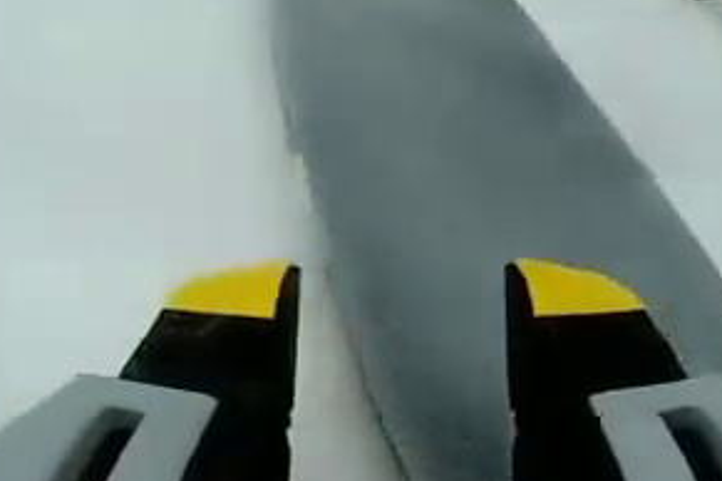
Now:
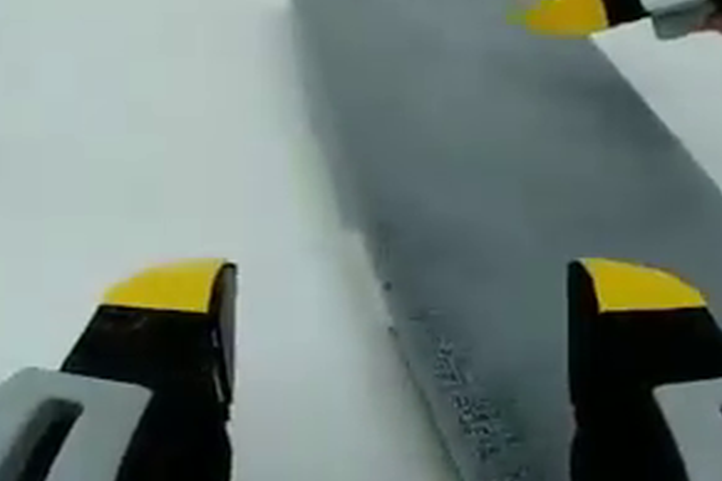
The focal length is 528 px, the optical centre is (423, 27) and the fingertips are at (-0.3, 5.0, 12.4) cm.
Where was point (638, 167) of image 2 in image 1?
[581, 163]
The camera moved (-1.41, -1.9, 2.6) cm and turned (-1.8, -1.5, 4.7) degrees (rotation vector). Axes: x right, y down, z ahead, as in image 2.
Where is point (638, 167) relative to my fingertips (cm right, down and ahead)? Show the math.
Match in image 1: (581, 163)
Lens distortion: too large to triangulate
Estimated depth ≈ 25.4 cm
Right of the camera ≈ 11.3 cm
Down from the camera ≈ 7.3 cm
Offset = (right, down, depth) − fingertips = (11.3, 7.3, 25.4) − (-0.3, 5.0, 12.4) = (11.6, 2.3, 13.0) cm
Would closing now pinch that exact spot? no
